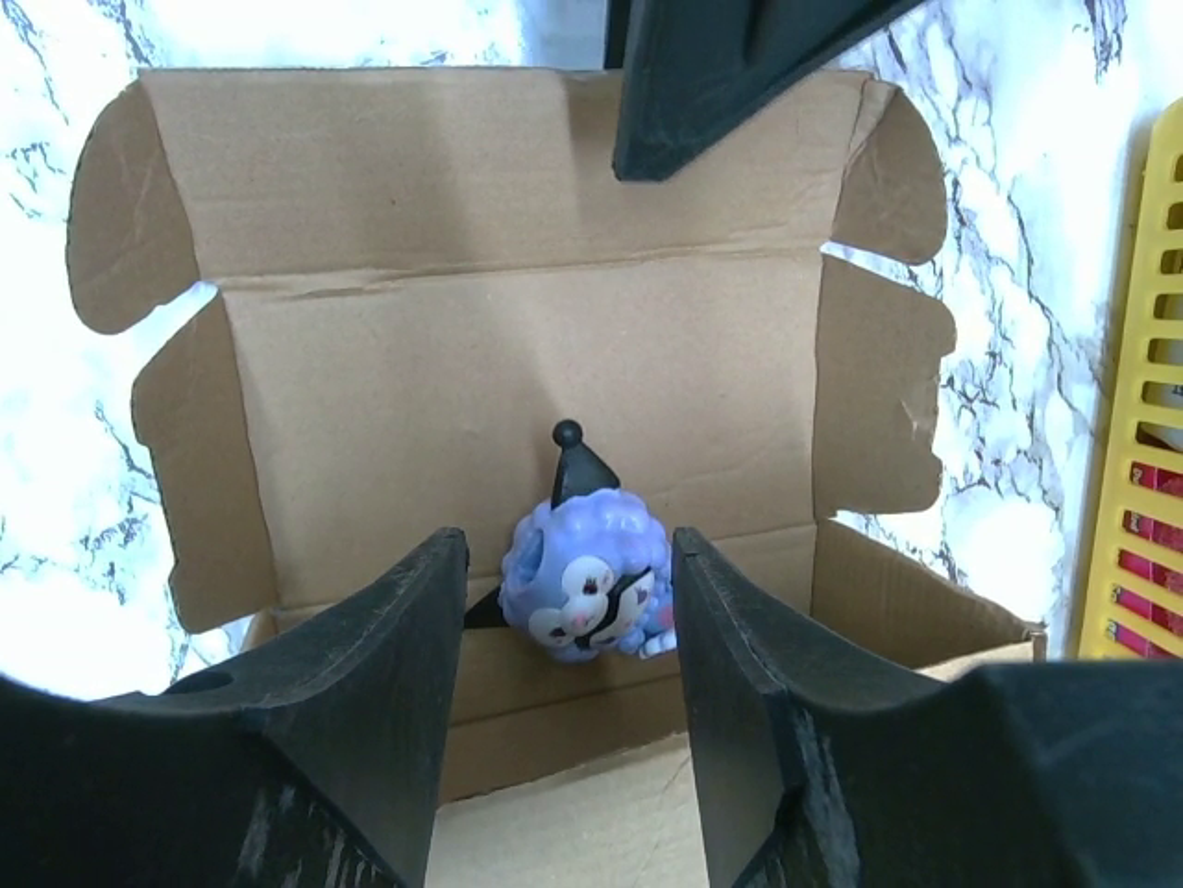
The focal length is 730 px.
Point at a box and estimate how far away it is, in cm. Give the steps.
Pixel: (433, 263)
Edges: (153, 361), (938, 369)
Size in the image = √((938 − 153)² + (369 − 361)²) = 785 px
Actual size ≈ 22.4 cm
Distance = focal length × actual size ÷ size in the image = 730 × 22.4 ÷ 785 = 20.8 cm
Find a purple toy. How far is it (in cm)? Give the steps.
Pixel: (585, 568)
Edges: (575, 422), (589, 660)
Size in the image = √((589 − 575)² + (660 − 422)²) = 238 px
Actual size ≈ 6.5 cm
Distance = focal length × actual size ÷ size in the image = 730 × 6.5 ÷ 238 = 19.9 cm
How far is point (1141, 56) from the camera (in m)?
0.236
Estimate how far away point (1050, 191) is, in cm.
24.0
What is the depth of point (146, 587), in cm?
19.8
